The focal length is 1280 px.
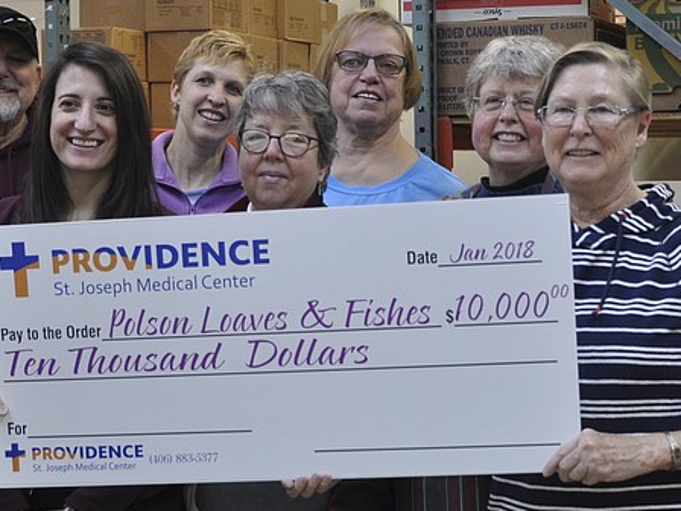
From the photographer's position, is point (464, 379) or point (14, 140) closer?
point (464, 379)

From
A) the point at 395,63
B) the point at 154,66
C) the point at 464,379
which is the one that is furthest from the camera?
the point at 154,66

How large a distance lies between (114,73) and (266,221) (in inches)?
17.7

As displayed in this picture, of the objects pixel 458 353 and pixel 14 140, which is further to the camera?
pixel 14 140

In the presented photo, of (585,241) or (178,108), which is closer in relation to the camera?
(585,241)

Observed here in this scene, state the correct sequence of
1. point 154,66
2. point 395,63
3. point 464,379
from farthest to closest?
point 154,66 > point 395,63 > point 464,379

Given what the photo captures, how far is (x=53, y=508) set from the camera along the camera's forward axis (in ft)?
7.12

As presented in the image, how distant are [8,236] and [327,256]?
20.4 inches

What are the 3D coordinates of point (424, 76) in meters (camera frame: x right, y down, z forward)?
(0.21, -0.43, 3.09)

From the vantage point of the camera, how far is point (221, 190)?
2762mm

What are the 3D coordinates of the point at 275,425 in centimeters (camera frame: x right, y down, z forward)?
(-10, 26, 196)

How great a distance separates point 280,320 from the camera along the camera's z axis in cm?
196

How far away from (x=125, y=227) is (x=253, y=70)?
1203 millimetres

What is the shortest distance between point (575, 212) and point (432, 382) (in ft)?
1.12

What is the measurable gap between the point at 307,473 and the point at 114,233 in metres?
0.48

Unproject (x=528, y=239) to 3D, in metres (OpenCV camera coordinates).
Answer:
(0.27, -0.02, 1.83)

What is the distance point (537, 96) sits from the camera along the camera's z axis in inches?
82.9

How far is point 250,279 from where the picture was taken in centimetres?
198

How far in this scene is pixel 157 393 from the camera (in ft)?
6.61

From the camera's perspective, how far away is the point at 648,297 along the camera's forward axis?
5.97 feet

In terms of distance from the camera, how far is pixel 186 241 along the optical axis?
6.56 ft

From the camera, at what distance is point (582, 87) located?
186 cm

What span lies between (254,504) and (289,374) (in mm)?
275
